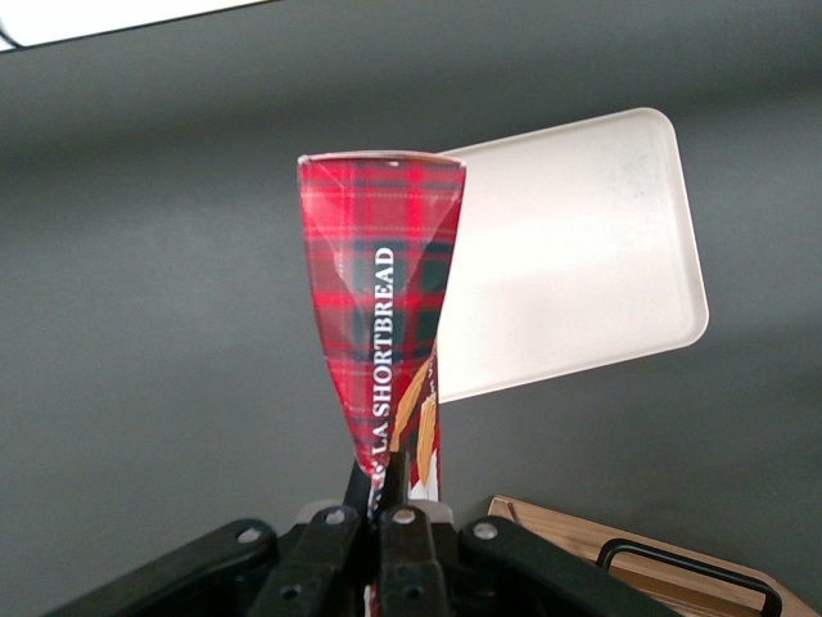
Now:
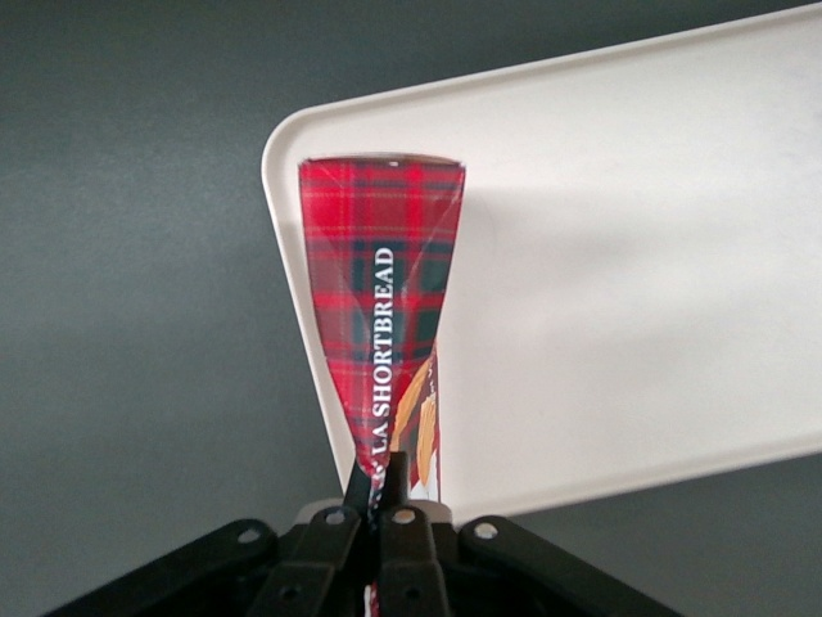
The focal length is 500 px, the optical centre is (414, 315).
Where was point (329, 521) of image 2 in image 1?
on the gripper
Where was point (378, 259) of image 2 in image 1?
moved
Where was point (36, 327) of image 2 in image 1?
[207, 292]
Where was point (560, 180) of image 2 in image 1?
[490, 206]
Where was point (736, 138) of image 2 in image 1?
[583, 182]
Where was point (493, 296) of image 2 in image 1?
[458, 270]
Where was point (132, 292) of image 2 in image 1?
[260, 271]
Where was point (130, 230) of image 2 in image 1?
[261, 238]
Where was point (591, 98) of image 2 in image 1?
[503, 164]
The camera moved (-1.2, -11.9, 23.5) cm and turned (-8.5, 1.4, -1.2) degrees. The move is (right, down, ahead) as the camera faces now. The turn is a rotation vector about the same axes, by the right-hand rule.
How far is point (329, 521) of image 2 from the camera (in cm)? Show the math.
Match in image 1: it moves with the camera, so can't triangulate
Estimated depth ≈ 11.5 cm
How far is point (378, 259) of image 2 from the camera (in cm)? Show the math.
Match in image 1: it moved, so can't triangulate
Estimated depth ≈ 11.6 cm
